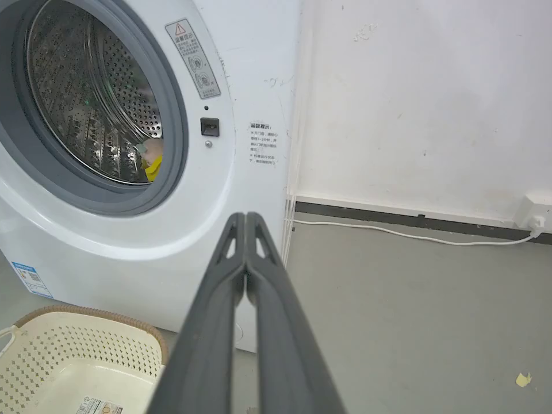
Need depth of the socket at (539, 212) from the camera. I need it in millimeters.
862 mm.
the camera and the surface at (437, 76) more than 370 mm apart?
Yes.
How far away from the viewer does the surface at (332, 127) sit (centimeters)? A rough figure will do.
83 cm.
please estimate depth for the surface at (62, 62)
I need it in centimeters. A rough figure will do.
46 cm.
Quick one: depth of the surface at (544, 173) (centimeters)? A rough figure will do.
83 cm.
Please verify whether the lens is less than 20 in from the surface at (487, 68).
No.
